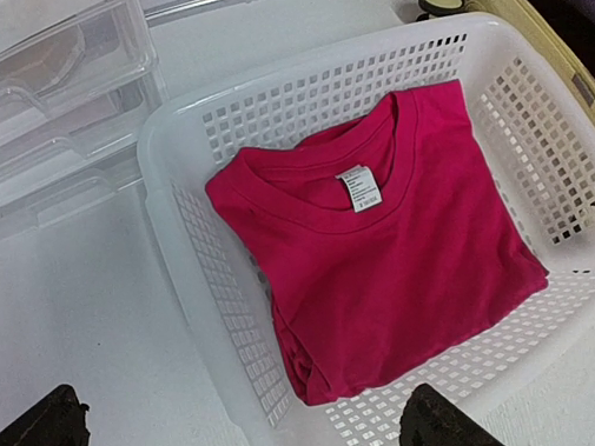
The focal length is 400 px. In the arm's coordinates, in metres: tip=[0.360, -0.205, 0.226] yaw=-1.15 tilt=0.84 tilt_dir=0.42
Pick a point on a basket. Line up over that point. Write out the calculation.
Basket: pixel (562, 188)
Going straight down, the gripper lands at: (245, 388)
Gap right in the image ~ 0.271 m
Gap up in the image ~ 0.132 m
Image right, in the arm's axes = (cos(yaw), sin(yaw)) = (cos(-1.15), sin(-1.15)) = (0.408, -0.913)
Image up, in the arm's axes = (-sin(yaw), cos(yaw)) = (0.913, 0.408)
Move = gap right * image right + gap up * image up = 0.271 * (0.408, -0.913) + 0.132 * (0.913, 0.408) = (0.231, -0.194) m
Target = tip + move = (0.360, -0.205) + (0.231, -0.194) = (0.591, -0.399) m
Distance to move = sqrt(0.231**2 + (-0.194)**2) = 0.302 m
Already lined up (within 0.02 m)? 0.302 >= 0.02, so no
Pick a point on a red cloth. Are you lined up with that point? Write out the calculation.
Red cloth: pixel (382, 286)
Going straight down, the gripper lands at: (245, 388)
Gap right in the image ~ 0.102 m
Gap up in the image ~ 0.068 m
Image right, in the arm's axes = (cos(yaw), sin(yaw)) = (cos(-1.15), sin(-1.15)) = (0.408, -0.913)
Image up, in the arm's axes = (-sin(yaw), cos(yaw)) = (0.913, 0.408)
Move = gap right * image right + gap up * image up = 0.102 * (0.408, -0.913) + 0.068 * (0.913, 0.408) = (0.104, -0.065) m
Target = tip + move = (0.360, -0.205) + (0.104, -0.065) = (0.464, -0.270) m
Distance to move = sqrt(0.104**2 + (-0.065)**2) = 0.123 m
Lined up (within 0.02 m)? 0.123 >= 0.02, so no
